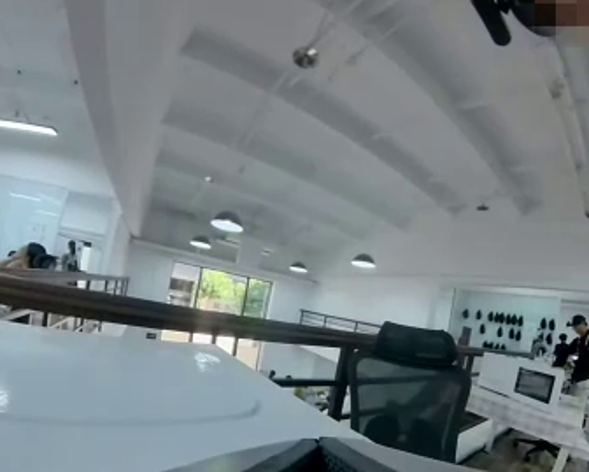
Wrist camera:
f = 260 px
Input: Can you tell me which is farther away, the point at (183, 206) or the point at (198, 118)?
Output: point at (183, 206)
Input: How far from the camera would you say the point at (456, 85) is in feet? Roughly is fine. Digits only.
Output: 9
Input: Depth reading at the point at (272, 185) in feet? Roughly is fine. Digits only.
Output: 18
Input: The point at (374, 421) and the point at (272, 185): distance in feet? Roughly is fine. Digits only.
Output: 17
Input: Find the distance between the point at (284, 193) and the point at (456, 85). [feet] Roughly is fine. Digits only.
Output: 13
